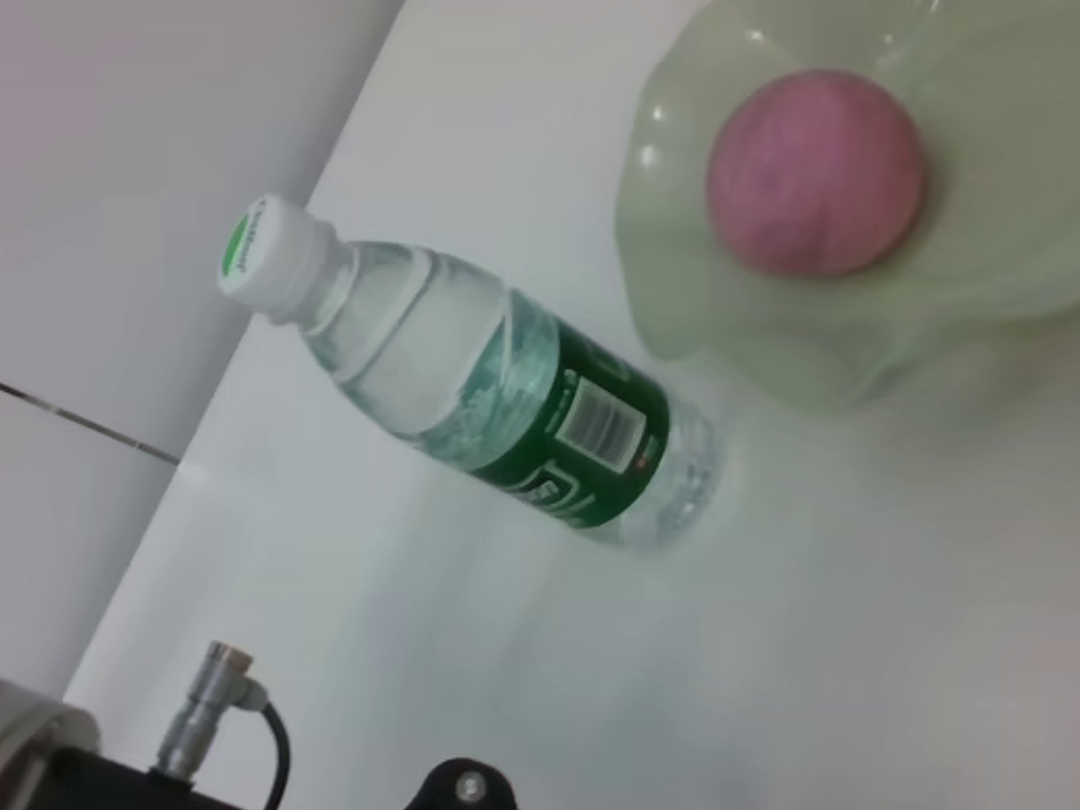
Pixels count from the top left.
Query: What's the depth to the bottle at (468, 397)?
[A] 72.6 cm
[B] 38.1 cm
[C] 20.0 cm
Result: [B]
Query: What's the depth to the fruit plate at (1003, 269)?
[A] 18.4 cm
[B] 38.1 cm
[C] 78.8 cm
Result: [B]
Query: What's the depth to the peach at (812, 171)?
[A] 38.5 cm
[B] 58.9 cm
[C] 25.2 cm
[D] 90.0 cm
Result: [A]
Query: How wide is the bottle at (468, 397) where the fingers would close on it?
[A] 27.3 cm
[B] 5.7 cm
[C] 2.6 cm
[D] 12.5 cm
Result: [B]
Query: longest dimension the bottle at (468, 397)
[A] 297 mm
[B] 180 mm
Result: [B]
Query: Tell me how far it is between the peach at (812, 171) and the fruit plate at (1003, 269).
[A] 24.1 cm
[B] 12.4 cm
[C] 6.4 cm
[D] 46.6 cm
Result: [C]
